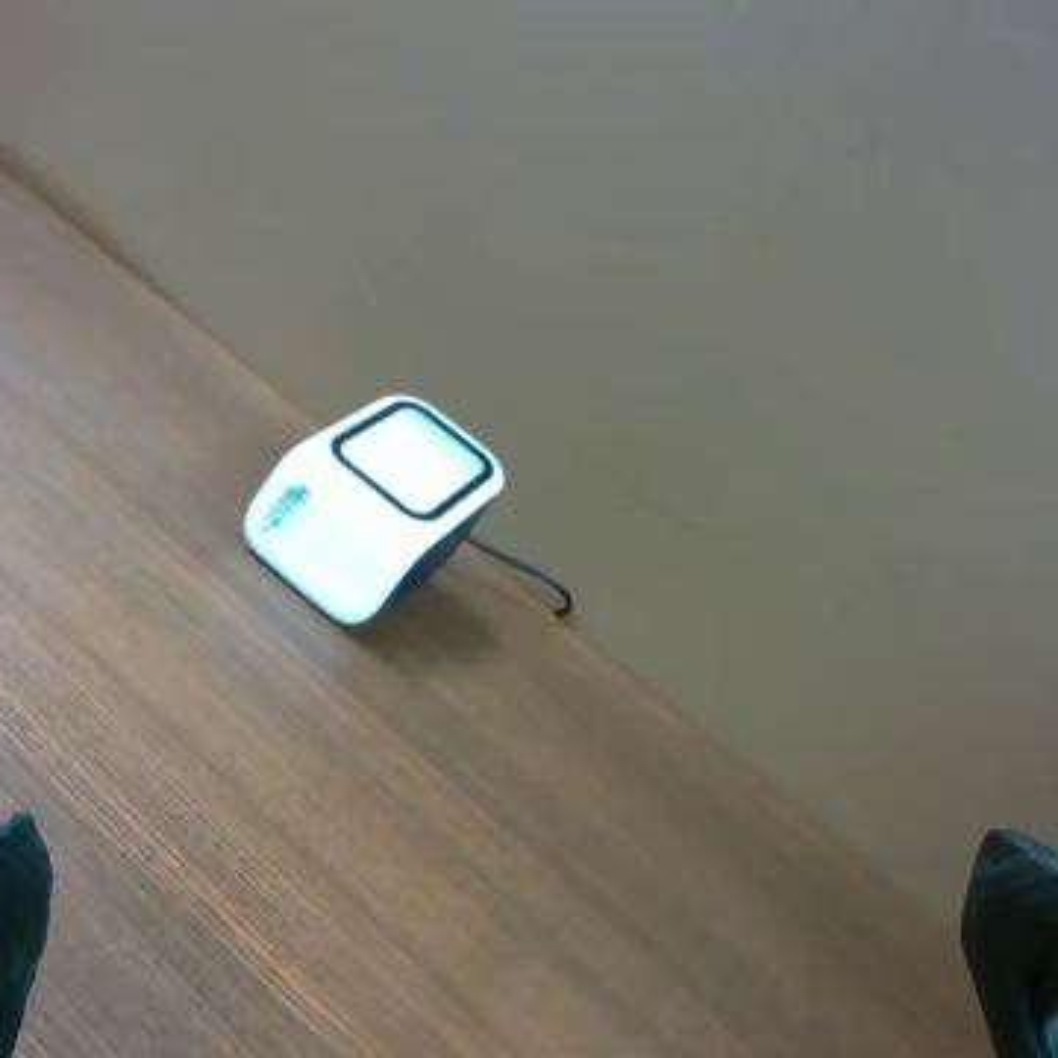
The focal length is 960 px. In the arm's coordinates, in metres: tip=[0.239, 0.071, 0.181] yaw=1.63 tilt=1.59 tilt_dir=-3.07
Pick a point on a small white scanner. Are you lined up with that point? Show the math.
Small white scanner: pixel (377, 495)
Where the gripper would land if lowered straight down: below the image
Offset right in the image ≈ 0.000 m
Offset up in the image ≈ 0.388 m
Image right, in the arm's axes = (cos(yaw), sin(yaw)) = (cos(1.63), sin(1.63)) = (-0.059, 0.998)
Image up, in the arm's axes = (-sin(yaw), cos(yaw)) = (-0.998, -0.059)
Move = offset right × image right + offset up × image up = 0.000 × (-0.059, 0.998) + 0.388 × (-0.998, -0.059) = (-0.387, -0.023) m
Target = tip + move = (0.239, 0.071) + (-0.387, -0.023) = (-0.148, 0.048) m
Length of the move = √((-0.387)² + (-0.023)²) = 0.388 m
Lined up (within 0.02 m)? 0.388 ≥ 0.02, so no
